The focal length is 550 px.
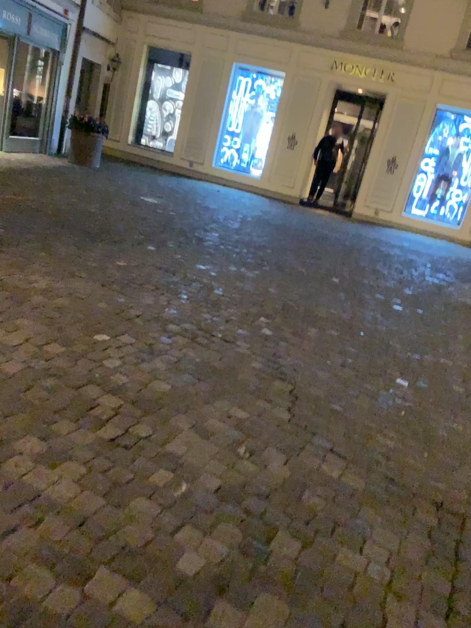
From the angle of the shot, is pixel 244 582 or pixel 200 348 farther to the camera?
pixel 200 348

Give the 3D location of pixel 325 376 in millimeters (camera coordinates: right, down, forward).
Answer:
(555, 388, 3418)

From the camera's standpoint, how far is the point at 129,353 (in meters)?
3.01

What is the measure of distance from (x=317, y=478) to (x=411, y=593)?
22.0 inches

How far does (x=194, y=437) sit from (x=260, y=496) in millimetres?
421

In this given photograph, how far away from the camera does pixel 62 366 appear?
2697 mm

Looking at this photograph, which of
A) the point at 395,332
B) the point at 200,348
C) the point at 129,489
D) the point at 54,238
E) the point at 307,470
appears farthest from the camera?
the point at 54,238

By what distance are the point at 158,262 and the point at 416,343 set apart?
7.67ft

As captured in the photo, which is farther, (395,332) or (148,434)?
(395,332)

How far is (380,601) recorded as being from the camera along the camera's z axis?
70.0 inches

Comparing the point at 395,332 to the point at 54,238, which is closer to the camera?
the point at 395,332

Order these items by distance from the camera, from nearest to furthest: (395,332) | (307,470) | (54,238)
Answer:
(307,470) < (395,332) < (54,238)

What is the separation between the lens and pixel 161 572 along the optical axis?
5.38 ft

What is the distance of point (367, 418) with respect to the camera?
2.96 meters

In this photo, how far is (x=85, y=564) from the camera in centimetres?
160

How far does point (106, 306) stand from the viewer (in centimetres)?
361

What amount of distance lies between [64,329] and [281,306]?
6.35 ft

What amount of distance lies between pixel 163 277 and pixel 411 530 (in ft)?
9.62

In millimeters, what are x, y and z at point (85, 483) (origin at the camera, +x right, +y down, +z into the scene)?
(-520, 589, 1936)

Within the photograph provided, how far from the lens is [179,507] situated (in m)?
1.93

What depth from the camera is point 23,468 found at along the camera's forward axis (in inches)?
76.2

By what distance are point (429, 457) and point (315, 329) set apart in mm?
1633

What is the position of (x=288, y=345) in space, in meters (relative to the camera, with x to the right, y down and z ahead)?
(0.36, 0.21, 3.74)
